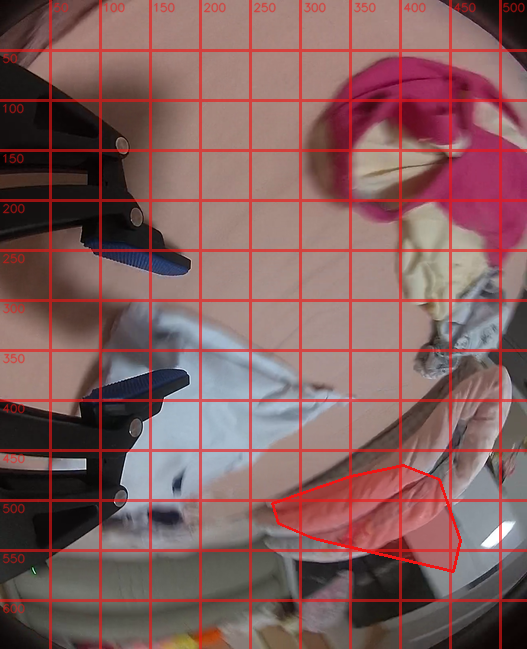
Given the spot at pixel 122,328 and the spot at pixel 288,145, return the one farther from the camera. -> spot at pixel 122,328
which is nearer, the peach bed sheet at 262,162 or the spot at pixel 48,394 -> peach bed sheet at 262,162
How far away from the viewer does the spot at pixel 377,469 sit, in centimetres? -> 52
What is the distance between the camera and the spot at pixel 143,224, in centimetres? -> 8
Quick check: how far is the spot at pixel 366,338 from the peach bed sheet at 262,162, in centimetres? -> 19
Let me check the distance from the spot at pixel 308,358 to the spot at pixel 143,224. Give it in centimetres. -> 17
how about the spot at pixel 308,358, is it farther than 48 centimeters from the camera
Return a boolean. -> False
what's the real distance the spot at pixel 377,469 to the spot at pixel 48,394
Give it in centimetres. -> 72
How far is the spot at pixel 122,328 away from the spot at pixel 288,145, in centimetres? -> 13
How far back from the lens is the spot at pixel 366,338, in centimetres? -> 23
